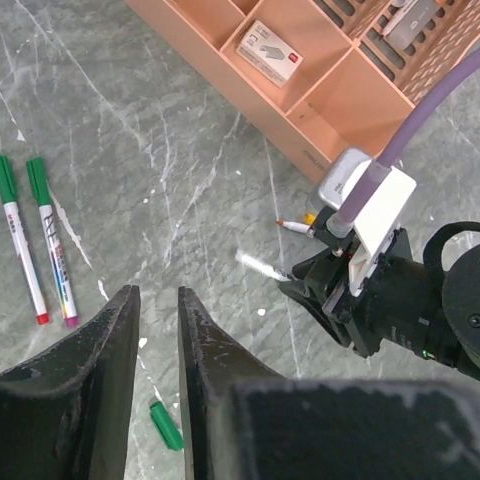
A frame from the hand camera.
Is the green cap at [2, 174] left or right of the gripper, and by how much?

Left: 13.5 centimetres

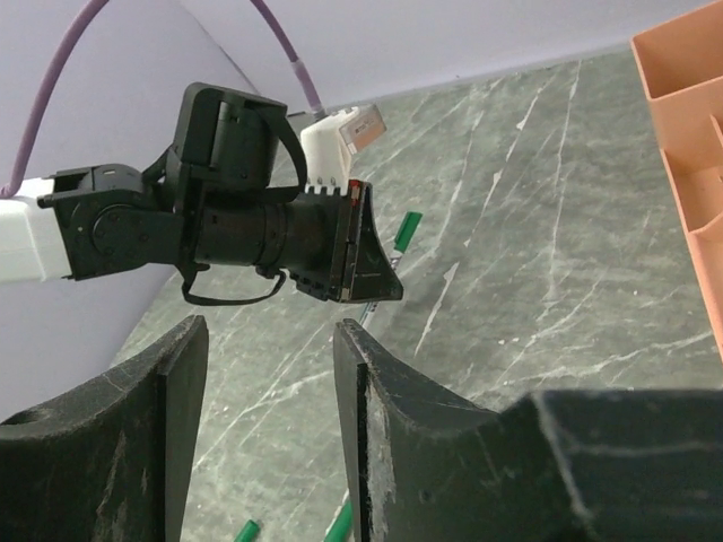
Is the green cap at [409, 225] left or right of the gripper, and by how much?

Right: 12.4 centimetres

